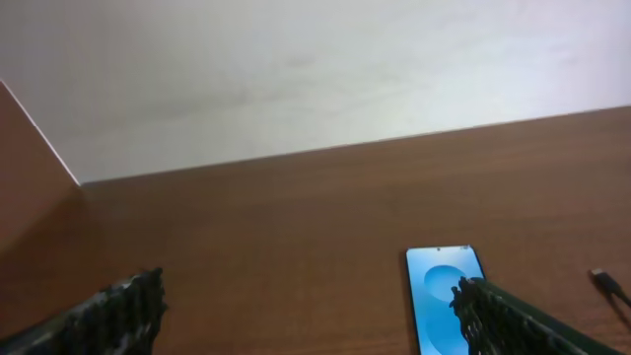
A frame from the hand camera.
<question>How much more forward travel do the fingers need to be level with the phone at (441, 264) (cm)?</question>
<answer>Around 20 cm to go.</answer>
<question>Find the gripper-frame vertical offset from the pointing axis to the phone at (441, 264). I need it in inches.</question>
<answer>Move the gripper 6 in down.</answer>
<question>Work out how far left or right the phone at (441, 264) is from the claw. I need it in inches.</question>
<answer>Probably 5 in right.</answer>
